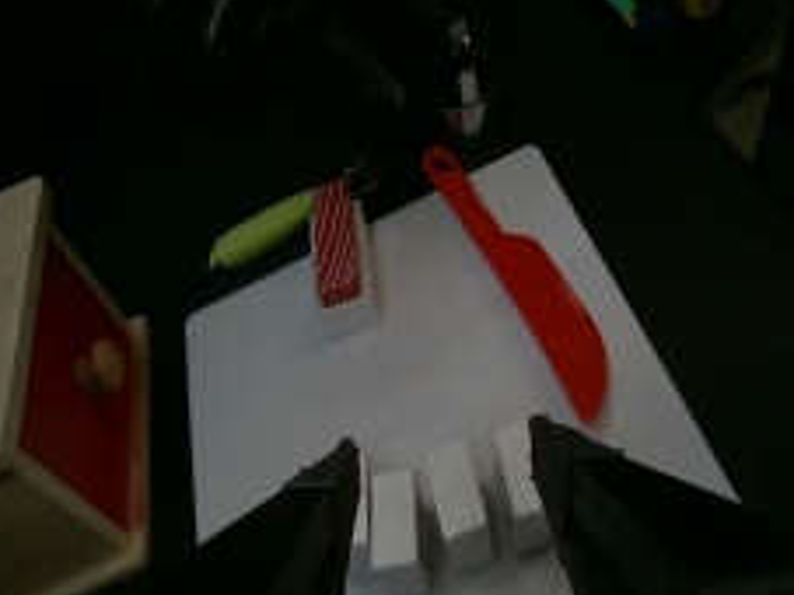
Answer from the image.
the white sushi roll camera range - 25.0 centimetres
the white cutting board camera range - 34.2 centimetres
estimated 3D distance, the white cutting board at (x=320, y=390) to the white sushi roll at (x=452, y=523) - 12.9 centimetres
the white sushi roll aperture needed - 2.0 centimetres
